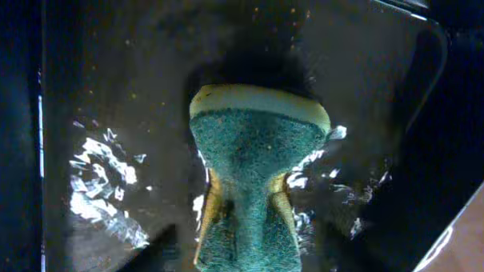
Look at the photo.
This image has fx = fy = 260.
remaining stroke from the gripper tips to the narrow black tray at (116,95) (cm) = 4.8
